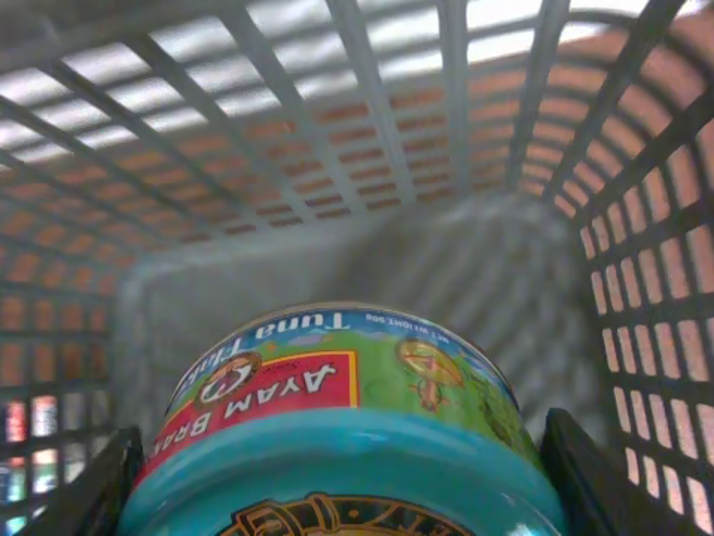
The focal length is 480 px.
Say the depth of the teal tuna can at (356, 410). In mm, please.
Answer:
69 millimeters
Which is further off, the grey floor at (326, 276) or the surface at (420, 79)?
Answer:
the grey floor at (326, 276)
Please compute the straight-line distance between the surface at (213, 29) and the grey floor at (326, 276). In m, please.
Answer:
0.223 meters
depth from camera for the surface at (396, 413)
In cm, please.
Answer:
6.9 centimeters
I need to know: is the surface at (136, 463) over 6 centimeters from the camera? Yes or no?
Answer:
yes
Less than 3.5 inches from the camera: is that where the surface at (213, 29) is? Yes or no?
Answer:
no
